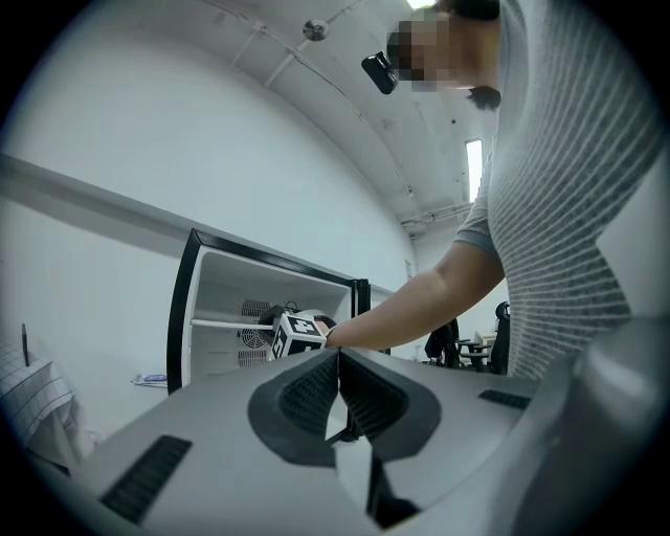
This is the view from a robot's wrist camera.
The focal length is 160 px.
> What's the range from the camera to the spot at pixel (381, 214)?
2.49m
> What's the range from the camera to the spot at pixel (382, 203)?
2.66m
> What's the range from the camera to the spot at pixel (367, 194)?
2.22m
